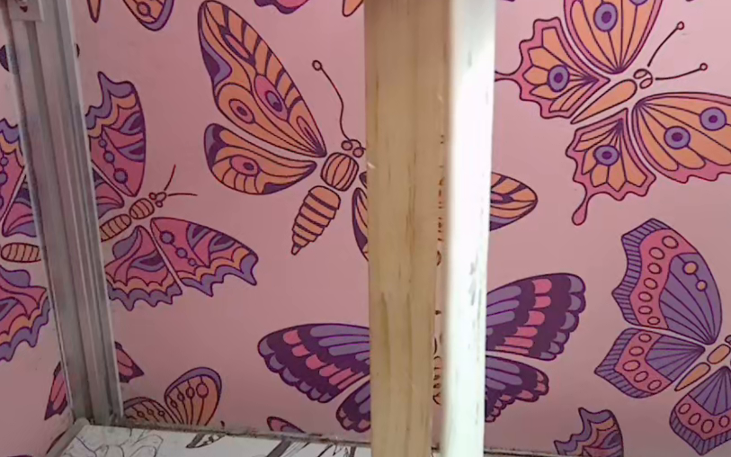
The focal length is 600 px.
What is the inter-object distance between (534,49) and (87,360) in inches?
20.28

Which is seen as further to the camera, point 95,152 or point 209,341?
point 209,341

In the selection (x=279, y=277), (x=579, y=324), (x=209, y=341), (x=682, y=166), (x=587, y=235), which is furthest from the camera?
(x=209, y=341)

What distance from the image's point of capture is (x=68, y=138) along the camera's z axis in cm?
57.9

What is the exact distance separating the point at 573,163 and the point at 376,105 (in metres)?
0.35

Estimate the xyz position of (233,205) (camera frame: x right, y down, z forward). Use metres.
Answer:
(-0.121, -0.023, 0.597)

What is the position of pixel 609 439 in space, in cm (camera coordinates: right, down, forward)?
(25.6, 20.5, 61.9)

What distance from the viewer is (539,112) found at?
1.664 feet

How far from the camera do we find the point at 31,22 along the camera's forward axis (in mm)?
539

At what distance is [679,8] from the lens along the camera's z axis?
45.4 cm

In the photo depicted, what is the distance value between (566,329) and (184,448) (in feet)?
1.24

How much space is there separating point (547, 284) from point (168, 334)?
1.276 ft

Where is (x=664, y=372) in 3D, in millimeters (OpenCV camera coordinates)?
(299, 134, 579)

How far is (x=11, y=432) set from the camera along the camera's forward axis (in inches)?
23.35

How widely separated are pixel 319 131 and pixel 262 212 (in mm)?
97

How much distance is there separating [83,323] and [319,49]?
1.131 ft

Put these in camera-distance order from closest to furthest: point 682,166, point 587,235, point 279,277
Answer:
point 682,166 → point 587,235 → point 279,277

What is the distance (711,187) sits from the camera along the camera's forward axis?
1.645ft

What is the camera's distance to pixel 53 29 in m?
0.55

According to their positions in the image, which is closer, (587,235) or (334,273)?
(587,235)

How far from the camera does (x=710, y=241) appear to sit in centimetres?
52.0

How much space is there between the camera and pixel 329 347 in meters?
0.64
